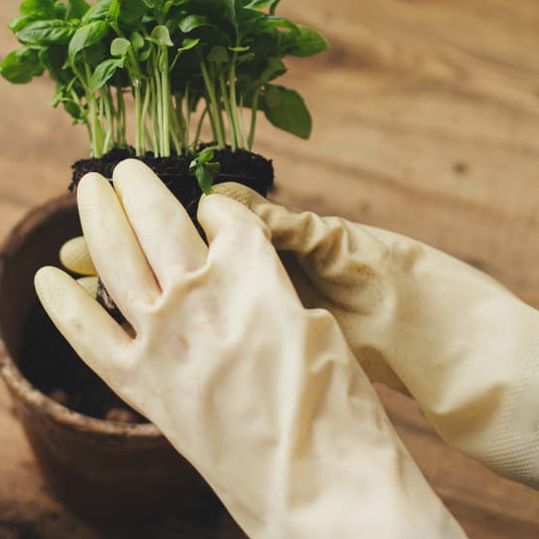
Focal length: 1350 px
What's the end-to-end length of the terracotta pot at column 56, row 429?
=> About 161 millimetres
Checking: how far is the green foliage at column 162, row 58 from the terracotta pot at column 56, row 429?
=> About 189 millimetres
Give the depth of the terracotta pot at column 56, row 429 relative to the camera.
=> About 666 millimetres
